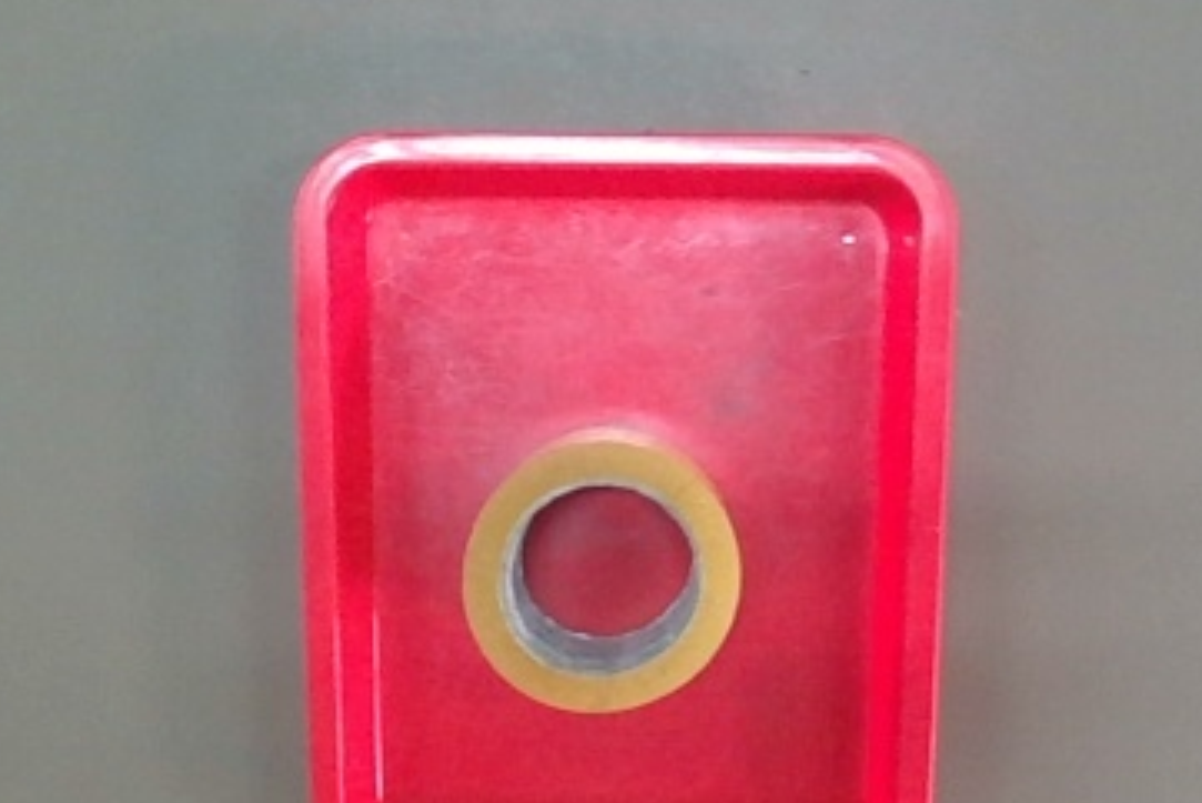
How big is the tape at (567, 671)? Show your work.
True size ≈ 11.4 cm
Edge pixels: (602, 431), (602, 711)
Size in the image = 711 - 431 = 280 px
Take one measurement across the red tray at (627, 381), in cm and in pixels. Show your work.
True size ≈ 26.4 cm
Edge pixels: (307, 529), (940, 529)
Size in the image = 940 - 307 = 633 px
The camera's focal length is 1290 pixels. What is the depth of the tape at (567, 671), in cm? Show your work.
Depth = focal length * true size / size in the image = 1290 * 11.4 / 280 = 52.5 cm
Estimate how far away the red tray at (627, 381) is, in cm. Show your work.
Depth = focal length * true size / size in the image = 1290 * 26.4 / 633 = 53.8 cm
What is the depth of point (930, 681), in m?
0.54
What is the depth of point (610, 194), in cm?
54.0
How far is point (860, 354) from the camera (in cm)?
54.8
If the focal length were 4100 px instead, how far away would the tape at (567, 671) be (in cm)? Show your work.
Depth = focal length * true size / size in the image = 4100 * 11.4 / 280 = 166.9 cm
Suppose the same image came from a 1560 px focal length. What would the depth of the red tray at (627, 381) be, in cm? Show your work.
Depth = focal length * true size / size in the image = 1560 * 26.4 / 633 = 65.1 cm
